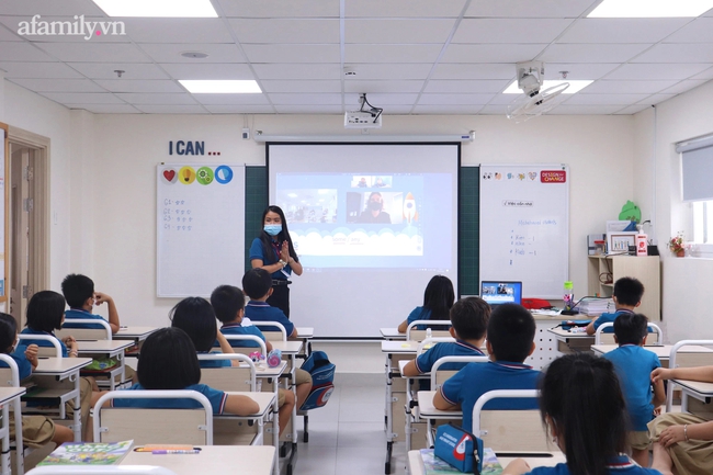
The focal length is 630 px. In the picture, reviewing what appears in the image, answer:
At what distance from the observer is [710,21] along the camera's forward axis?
3.83 metres

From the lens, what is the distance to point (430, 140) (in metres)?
6.66

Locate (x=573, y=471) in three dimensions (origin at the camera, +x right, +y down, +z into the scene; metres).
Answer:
(0.48, 0.51, 1.39)

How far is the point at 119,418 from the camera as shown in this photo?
7.39 feet

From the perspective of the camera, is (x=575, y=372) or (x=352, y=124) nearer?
(x=575, y=372)

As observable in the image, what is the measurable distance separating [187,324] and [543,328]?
13.3 ft

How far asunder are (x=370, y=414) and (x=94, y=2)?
3.76 meters

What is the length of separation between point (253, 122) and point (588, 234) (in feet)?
12.3

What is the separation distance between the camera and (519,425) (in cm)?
225

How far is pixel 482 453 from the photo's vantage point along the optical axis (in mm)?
1732

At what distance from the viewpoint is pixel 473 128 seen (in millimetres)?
6754

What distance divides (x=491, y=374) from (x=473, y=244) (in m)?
4.47

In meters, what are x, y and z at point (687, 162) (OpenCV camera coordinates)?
(3.02, -0.68, 5.77)

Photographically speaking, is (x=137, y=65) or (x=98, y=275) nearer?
(x=137, y=65)

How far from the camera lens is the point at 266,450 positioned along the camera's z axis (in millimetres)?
2004

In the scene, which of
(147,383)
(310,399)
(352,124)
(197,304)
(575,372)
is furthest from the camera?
(352,124)

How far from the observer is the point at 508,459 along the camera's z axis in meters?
1.96

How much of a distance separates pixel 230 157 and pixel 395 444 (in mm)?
3611

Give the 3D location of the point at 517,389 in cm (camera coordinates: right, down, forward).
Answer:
(57, 54, 224)

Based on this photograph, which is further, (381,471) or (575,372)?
(381,471)

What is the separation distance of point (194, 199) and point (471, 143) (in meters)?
3.00

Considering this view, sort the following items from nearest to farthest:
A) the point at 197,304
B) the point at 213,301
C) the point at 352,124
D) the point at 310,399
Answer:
the point at 197,304
the point at 213,301
the point at 310,399
the point at 352,124

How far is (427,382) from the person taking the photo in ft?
12.3
